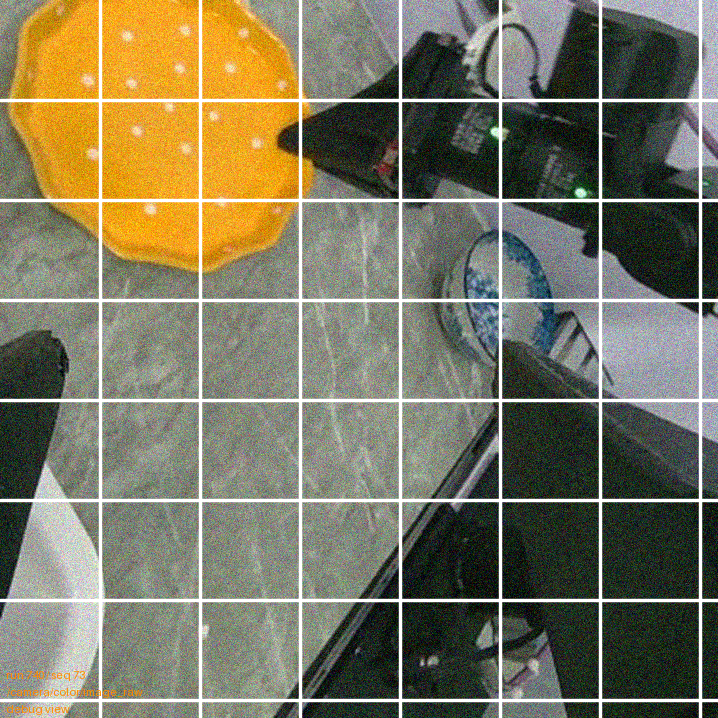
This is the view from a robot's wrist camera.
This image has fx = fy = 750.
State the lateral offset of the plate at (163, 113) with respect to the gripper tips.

8.8 cm to the left

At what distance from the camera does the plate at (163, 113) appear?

47.2 cm

